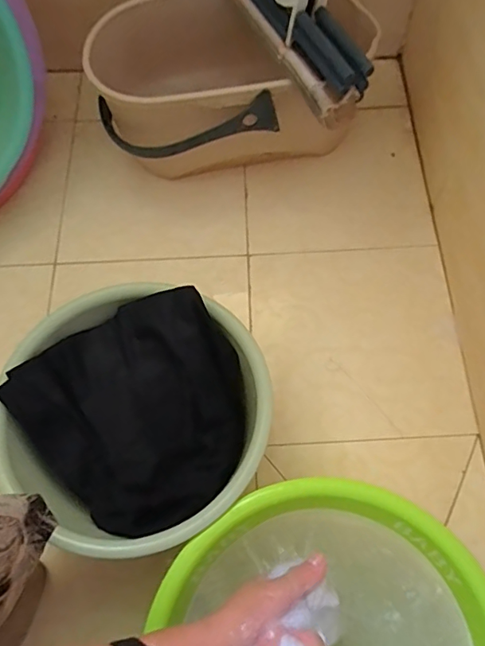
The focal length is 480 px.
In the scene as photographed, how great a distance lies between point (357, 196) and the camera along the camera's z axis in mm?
791

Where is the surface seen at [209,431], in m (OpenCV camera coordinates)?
(-0.037, 0.127, 0.561)

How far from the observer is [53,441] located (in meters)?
0.55

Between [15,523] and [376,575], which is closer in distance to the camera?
[15,523]

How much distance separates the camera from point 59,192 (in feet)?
2.72

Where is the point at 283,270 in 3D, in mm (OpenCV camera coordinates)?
(64, -79, 748)

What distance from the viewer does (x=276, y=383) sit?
66.3 centimetres

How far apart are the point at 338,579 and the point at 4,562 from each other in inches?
13.01

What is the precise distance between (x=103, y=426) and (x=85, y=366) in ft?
0.25

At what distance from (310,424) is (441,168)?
0.46m

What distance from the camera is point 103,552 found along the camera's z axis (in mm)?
478

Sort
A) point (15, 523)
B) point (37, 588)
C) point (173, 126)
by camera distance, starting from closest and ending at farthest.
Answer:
point (15, 523) < point (37, 588) < point (173, 126)

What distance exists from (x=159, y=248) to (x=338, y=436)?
39.7cm

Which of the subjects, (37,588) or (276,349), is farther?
(276,349)

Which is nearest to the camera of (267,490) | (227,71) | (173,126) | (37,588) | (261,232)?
(267,490)

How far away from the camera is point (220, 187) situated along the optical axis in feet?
2.69

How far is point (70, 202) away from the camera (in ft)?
2.69

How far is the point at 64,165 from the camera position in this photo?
851mm

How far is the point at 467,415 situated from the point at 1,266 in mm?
715

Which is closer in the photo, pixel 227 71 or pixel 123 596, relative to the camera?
pixel 123 596

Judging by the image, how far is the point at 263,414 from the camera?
527mm

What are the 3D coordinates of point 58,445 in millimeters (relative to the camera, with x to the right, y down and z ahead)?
(-207, 140, 555)

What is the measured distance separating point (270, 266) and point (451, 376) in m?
0.31
